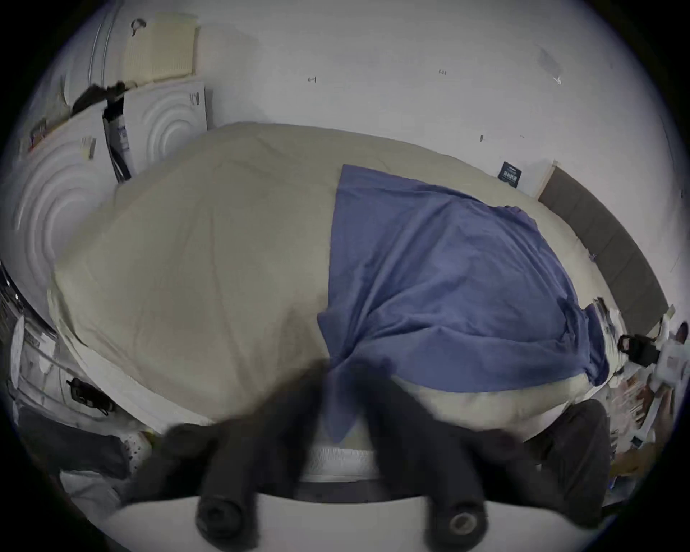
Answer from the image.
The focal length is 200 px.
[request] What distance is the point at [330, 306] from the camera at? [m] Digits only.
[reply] 0.194
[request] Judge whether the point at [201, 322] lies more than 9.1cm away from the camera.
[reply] Yes.
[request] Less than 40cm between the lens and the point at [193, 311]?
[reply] Yes.
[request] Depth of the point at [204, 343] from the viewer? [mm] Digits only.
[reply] 150
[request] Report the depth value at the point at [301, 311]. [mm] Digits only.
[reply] 186
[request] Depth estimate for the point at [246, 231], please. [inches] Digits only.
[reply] 9.6
